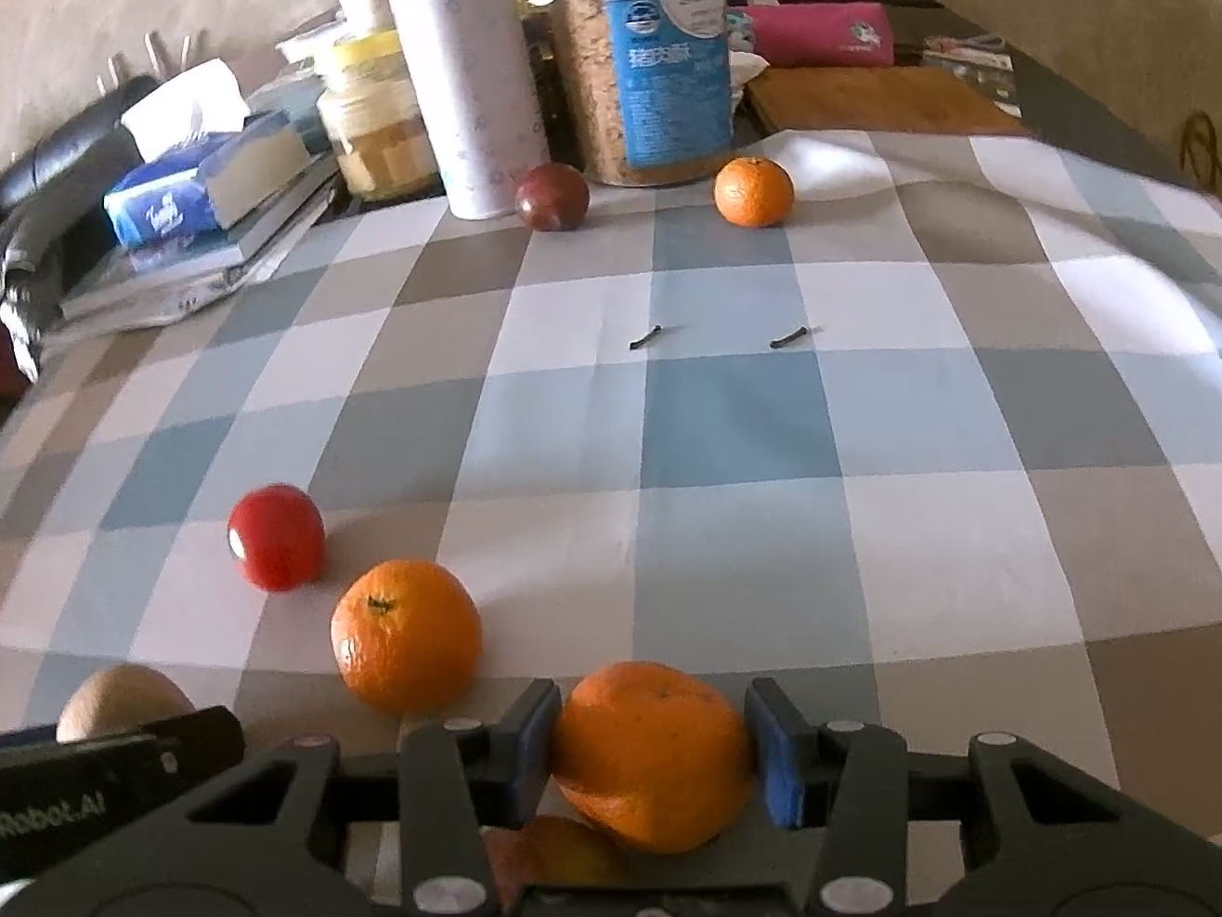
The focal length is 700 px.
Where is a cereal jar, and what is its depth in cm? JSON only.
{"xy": [655, 58], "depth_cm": 29.1}
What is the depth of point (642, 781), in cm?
11.4
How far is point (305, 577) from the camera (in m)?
0.206
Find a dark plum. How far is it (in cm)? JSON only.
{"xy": [552, 196], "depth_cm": 31.6}
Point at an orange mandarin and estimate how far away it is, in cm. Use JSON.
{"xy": [652, 754], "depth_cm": 11.5}
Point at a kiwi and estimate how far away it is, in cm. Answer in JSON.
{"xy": [119, 704], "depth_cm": 14.2}
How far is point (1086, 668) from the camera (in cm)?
16.6
